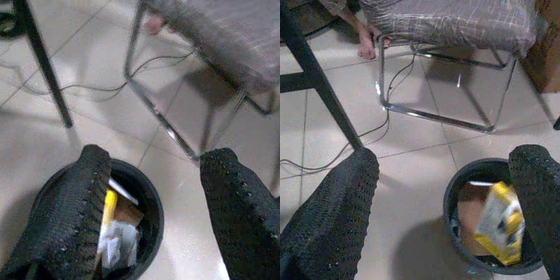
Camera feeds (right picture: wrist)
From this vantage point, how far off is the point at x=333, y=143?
903 millimetres
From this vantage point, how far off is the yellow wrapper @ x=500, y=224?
535 millimetres
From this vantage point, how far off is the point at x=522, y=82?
1015 millimetres
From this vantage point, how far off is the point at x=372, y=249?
713 millimetres
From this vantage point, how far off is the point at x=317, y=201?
68 millimetres
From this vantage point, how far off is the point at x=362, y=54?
1127 millimetres
